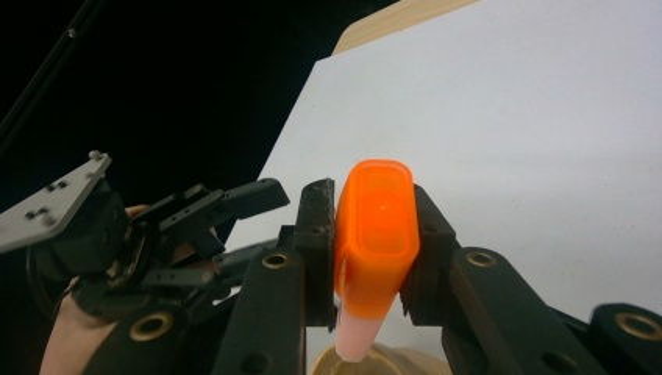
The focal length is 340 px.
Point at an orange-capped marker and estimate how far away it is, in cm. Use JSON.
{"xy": [375, 217], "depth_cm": 7.3}
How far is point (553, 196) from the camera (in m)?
0.211
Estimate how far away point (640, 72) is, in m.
0.205
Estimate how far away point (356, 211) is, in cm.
7.4
